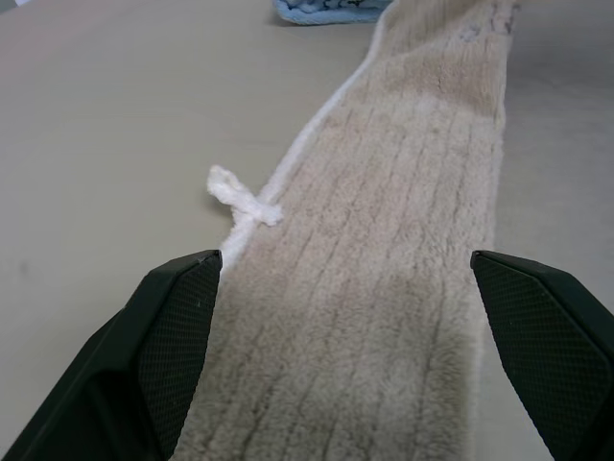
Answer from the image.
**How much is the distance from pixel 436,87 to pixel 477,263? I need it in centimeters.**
16.6 cm

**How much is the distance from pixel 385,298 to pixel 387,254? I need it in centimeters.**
2.1 cm

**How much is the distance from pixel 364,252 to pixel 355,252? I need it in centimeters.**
0.4 cm

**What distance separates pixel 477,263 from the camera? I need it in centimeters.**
10.3 cm

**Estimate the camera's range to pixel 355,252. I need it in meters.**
0.156 m

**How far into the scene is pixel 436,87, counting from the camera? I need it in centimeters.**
23.3 cm

